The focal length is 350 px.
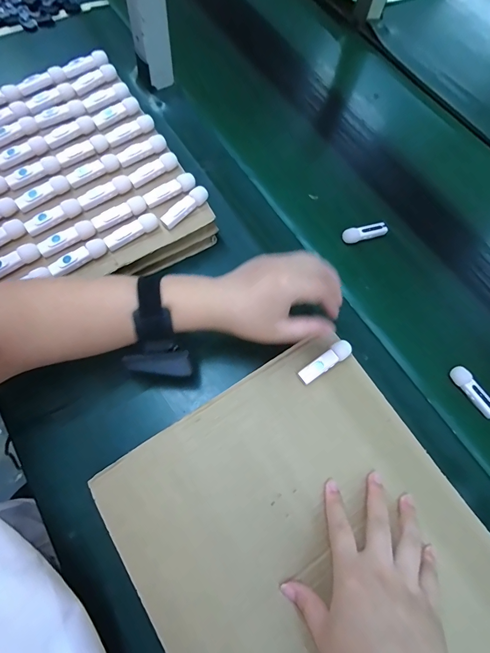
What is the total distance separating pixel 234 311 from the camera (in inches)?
12.64

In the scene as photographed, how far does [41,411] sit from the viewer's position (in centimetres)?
37.8

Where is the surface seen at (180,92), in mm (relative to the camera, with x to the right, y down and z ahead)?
(-102, -371, 559)

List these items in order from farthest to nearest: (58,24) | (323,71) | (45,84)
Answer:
(323,71) → (58,24) → (45,84)

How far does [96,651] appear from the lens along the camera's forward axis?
247mm

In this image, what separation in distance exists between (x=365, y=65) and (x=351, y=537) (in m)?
0.800

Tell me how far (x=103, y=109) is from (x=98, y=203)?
14.5cm

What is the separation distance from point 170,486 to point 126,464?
0.048 m

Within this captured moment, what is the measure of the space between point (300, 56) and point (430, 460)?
1199mm

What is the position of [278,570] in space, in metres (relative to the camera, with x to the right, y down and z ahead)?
(0.030, 0.219, 0.317)

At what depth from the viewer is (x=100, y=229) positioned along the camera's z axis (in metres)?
0.412

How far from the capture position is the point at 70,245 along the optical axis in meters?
0.405

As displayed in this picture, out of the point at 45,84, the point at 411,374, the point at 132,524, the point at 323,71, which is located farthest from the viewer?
the point at 323,71

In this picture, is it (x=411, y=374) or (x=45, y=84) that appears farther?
(x=45, y=84)

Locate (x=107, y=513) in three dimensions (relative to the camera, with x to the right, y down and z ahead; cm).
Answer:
(-12.7, 17.3, 32.6)

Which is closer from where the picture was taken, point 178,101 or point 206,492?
point 206,492

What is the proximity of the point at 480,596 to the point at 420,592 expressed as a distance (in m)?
0.100

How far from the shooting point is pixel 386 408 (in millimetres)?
373

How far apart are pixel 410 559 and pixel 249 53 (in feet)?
4.319

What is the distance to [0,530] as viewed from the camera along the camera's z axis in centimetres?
23.7

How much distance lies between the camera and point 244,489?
1.131 ft

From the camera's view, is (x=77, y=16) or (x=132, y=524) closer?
(x=132, y=524)

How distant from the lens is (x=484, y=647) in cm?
30.2
